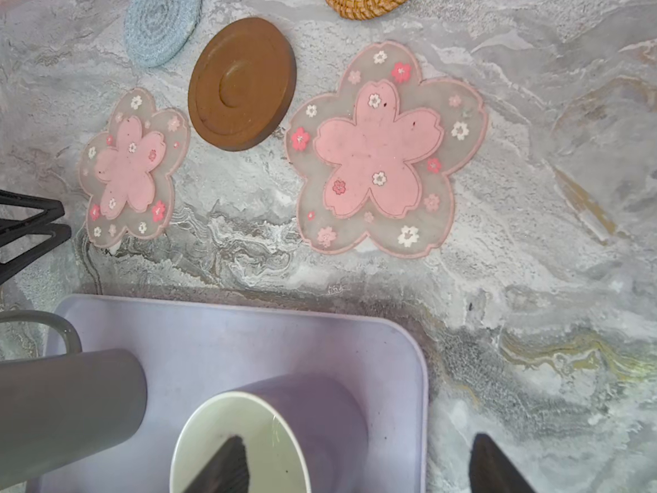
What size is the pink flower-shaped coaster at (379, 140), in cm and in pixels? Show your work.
Actual size ≈ 14.3 cm
Edge pixels: (341, 252), (414, 56)
Size in pixels = sqrt((414 - 341)^2 + (252 - 56)^2) = 209 px
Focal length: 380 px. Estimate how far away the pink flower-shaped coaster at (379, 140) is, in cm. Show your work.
Depth = focal length * actual size / size in pixels = 380 * 14.3 / 209 = 26.0 cm
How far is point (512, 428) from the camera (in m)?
0.22
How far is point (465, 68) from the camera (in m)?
0.26
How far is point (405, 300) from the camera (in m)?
0.25
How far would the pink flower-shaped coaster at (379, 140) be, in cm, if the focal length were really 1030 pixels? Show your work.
Depth = focal length * actual size / size in pixels = 1030 * 14.3 / 209 = 70.5 cm
